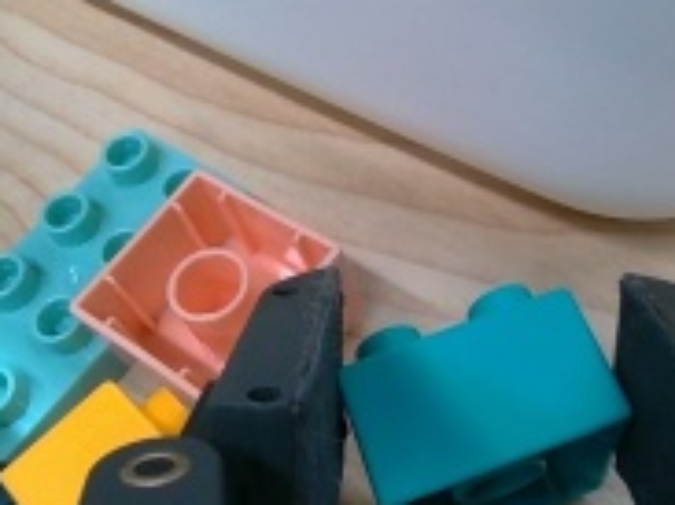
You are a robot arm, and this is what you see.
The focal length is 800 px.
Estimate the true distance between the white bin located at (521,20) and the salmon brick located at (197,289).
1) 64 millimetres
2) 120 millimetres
1) 64 millimetres
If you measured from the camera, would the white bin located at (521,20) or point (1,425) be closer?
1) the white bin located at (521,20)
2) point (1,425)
1) the white bin located at (521,20)
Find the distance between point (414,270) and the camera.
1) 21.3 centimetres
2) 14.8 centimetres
2) 14.8 centimetres
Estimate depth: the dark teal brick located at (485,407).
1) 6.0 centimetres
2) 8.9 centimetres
2) 8.9 centimetres
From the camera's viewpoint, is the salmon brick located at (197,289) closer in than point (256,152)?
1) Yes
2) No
1) Yes
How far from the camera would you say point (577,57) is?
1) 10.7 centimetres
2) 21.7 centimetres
1) 10.7 centimetres
